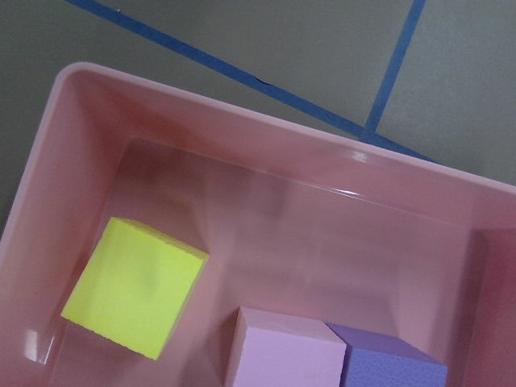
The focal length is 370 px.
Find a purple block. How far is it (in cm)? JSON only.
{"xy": [280, 350], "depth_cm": 22.7}
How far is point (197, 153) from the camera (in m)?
0.29
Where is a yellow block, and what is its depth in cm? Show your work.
Position in the image: (130, 294)
Edge pixels: (88, 263), (182, 308)
Size in pixels = √((182 - 88)² + (308 - 263)²) = 104 px
True size ≈ 6.2 cm
Depth = focal length · true size / size in pixels = 370 · 6.2 / 104 = 22.1 cm
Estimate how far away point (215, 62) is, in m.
0.30
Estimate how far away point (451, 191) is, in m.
0.23
